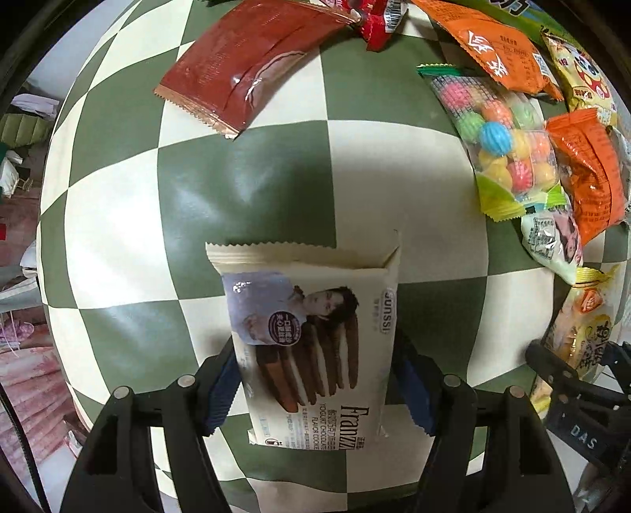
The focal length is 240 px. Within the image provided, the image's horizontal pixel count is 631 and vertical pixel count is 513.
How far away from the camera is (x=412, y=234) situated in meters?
0.094

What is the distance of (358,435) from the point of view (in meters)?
0.086

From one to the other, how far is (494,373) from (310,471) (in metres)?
0.127

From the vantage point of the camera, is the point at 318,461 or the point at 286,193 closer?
the point at 286,193

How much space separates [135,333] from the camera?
0.096 m

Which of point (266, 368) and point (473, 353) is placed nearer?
point (266, 368)

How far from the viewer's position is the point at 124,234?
0.089 m

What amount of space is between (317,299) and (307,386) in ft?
0.111

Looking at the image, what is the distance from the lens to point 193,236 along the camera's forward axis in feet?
0.300

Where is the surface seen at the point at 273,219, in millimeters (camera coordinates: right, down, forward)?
(-17, -18, 91)

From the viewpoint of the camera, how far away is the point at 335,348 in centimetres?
7.9

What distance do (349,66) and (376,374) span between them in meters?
0.131

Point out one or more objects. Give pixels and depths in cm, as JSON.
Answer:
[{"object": "flat cream cookie packet", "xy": [311, 339], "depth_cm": 7.8}]

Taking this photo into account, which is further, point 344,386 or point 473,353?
point 473,353

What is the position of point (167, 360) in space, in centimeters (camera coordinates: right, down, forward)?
(-7.6, 4.7, 9.8)

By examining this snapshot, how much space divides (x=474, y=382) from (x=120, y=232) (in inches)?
8.07

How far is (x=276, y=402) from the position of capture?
0.271 ft

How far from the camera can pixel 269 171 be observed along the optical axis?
0.088m
